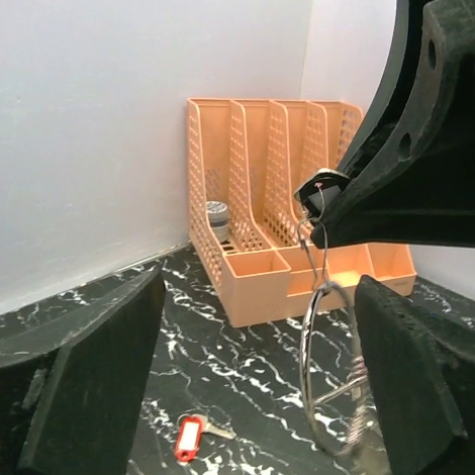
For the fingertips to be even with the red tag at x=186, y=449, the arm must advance 0.9 cm.
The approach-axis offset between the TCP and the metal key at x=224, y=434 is 2.6 cm.
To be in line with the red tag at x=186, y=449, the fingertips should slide 7.4 cm left.
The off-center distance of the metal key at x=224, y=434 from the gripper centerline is 3.7 cm left.
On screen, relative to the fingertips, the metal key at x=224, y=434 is lower.
